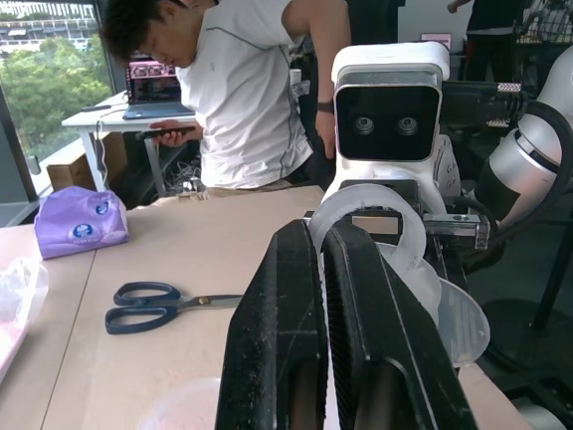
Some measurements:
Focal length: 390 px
Depth reading at the spot at pixel x=544, y=203? Answer in millimeters.
about 184 millimeters
Depth reading at the person near x=243, y=90? Answer in millimeters.
about 941 millimeters
Depth reading at the spot at pixel x=222, y=286? Answer in millimeters.
about 479 millimeters
Depth reading at the spot at pixel x=108, y=376? Answer in millimeters.
about 366 millimeters
Depth reading at the spot at pixel x=455, y=241? Answer in millimeters.
about 156 millimeters
